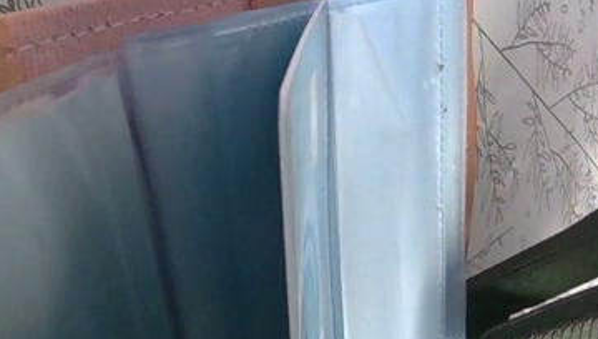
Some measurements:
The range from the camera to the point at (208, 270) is 10.3 cm.
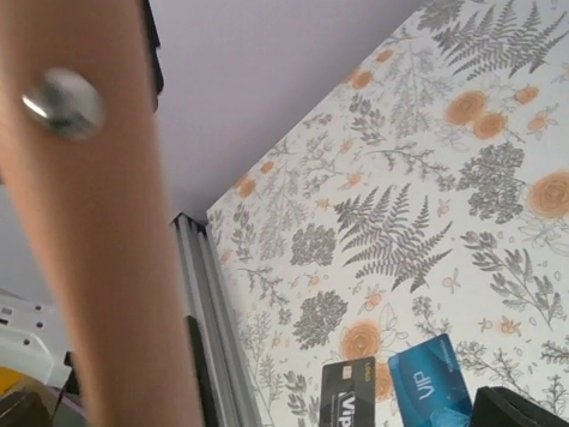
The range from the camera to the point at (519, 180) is 43.1 cm.
